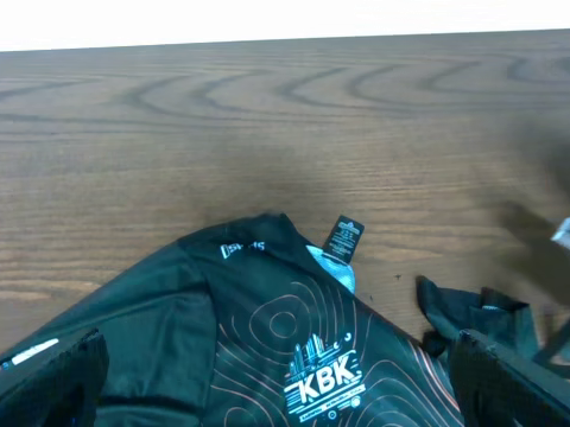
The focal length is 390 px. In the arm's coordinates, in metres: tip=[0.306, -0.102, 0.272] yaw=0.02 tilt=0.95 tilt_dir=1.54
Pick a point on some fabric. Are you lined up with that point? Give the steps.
Fabric: at (248, 345)
Where the gripper would land if lowered straight down: (256, 400)
Gap right in the image ≈ -0.009 m
Gap up in the image ≈ 0.047 m
Image right, in the arm's axes = (cos(yaw), sin(yaw)) = (cos(0.02), sin(0.02)) = (1.000, 0.020)
Image up, in the arm's axes = (-sin(yaw), cos(yaw)) = (-0.020, 1.000)
Move = gap right × image right + gap up × image up = -0.009 × (1.000, 0.020) + 0.047 × (-0.020, 1.000) = (-0.010, 0.047) m
Goal = tip + move = (0.306, -0.102) + (-0.010, 0.047) = (0.296, -0.055) m
Length of the move = √((-0.010)² + 0.047²) = 0.048 m
Lined up (within 0.02 m)? 0.048 ≥ 0.02, so no
